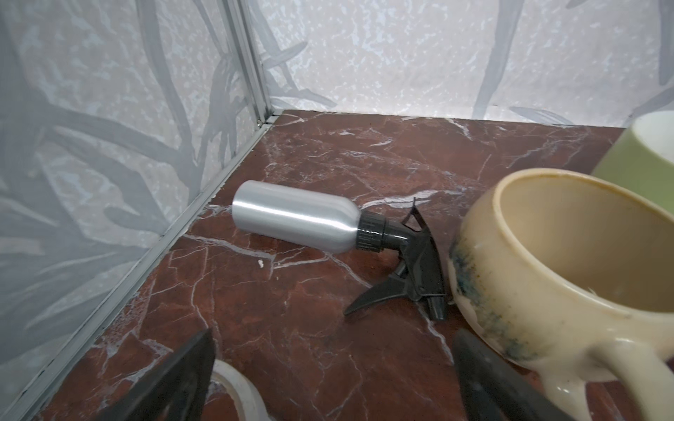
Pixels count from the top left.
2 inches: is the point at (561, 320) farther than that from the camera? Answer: yep
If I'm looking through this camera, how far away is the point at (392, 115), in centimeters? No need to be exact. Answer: 39 centimeters or so.
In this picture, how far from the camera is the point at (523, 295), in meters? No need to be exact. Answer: The point at (523, 295) sits about 0.11 meters away.
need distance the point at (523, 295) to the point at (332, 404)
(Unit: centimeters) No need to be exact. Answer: Best guess: 12 centimeters.
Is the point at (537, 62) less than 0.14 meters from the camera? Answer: nope
